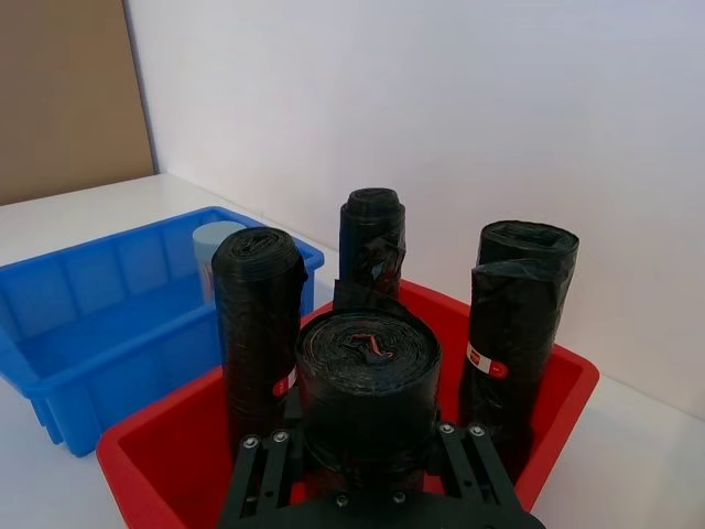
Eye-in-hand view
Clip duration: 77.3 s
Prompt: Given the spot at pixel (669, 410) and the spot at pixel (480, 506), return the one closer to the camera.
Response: the spot at pixel (480, 506)

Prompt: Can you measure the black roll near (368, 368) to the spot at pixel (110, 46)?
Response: around 30.6 inches

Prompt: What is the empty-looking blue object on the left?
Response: A plastic bin

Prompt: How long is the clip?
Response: 77.3 s

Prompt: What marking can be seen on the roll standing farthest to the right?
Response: It has a small white and red label on its lower side.

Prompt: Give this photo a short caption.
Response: Gripper among rolls over a red bin

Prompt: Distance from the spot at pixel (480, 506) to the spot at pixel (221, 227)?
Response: around 13.7 inches

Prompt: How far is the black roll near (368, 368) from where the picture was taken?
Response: around 4.9 inches

